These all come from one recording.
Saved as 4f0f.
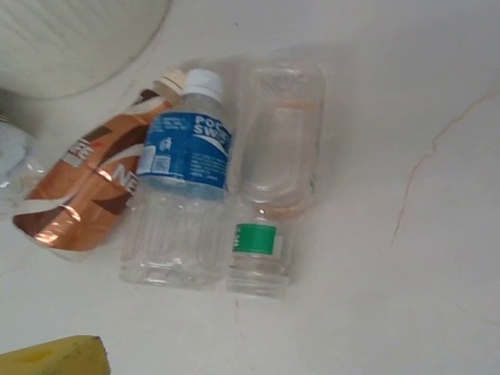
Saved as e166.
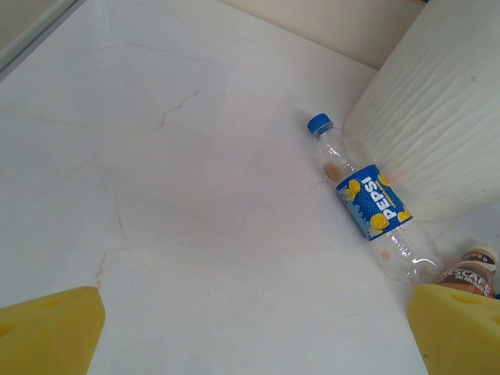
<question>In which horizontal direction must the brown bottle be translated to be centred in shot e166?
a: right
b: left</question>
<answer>b</answer>
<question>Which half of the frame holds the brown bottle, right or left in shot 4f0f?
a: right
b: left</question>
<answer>b</answer>
